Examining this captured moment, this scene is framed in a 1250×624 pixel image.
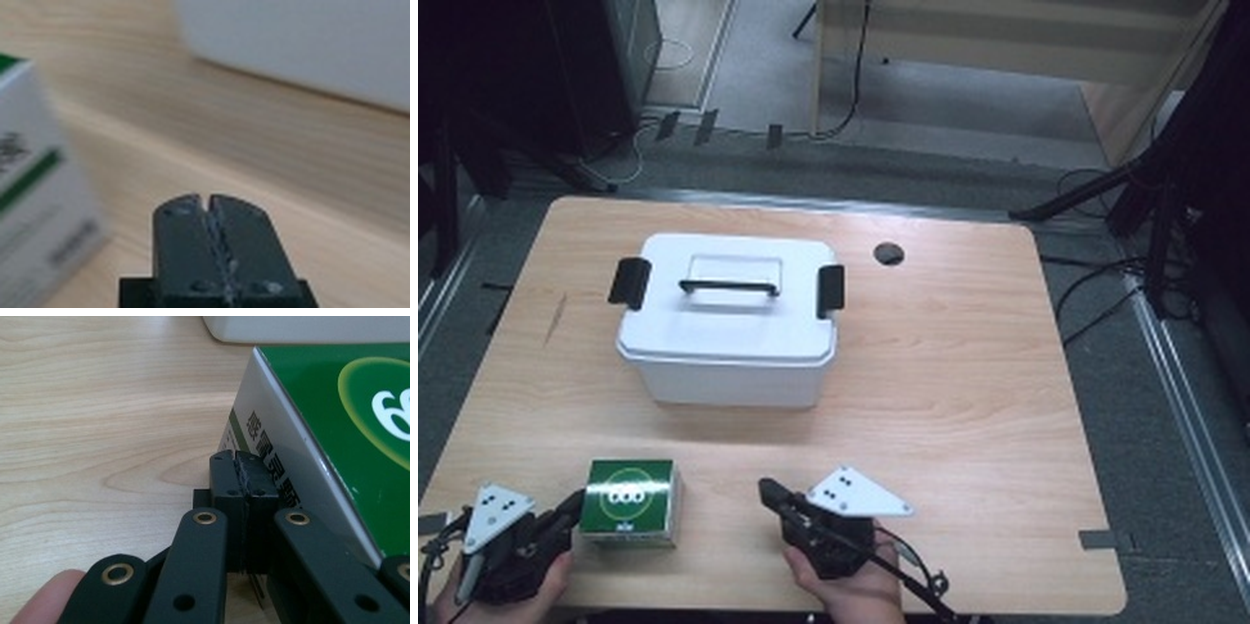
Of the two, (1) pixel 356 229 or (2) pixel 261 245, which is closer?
(2) pixel 261 245

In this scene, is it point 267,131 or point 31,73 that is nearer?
point 31,73

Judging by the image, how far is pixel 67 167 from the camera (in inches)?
7.54

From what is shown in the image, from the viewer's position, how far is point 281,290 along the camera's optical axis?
77mm

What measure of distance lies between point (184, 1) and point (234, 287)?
0.21 metres

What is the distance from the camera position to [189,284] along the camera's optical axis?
0.257 feet

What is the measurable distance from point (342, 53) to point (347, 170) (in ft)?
0.15

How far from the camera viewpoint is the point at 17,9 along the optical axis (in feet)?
1.36

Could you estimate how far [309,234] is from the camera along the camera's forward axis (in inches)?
7.78

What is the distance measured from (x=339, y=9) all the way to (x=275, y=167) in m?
0.06

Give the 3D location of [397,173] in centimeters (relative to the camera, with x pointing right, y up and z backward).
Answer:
(6.5, -0.7, -21.1)

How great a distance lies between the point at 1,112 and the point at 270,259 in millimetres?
110

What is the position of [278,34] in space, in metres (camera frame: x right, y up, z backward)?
(0.029, 0.047, -0.249)

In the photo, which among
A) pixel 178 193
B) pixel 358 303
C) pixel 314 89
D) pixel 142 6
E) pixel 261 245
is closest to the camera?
pixel 261 245

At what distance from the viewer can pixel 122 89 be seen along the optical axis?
11.74 inches

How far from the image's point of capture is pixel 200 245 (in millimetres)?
89

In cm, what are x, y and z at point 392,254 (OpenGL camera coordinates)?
(5.6, -3.0, -18.5)

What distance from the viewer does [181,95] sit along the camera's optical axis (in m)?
0.28

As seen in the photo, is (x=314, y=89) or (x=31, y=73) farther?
(x=314, y=89)

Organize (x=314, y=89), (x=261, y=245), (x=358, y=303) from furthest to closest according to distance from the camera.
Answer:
(x=314, y=89)
(x=358, y=303)
(x=261, y=245)

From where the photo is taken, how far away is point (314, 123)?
0.24 metres

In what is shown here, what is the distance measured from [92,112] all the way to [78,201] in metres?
0.10
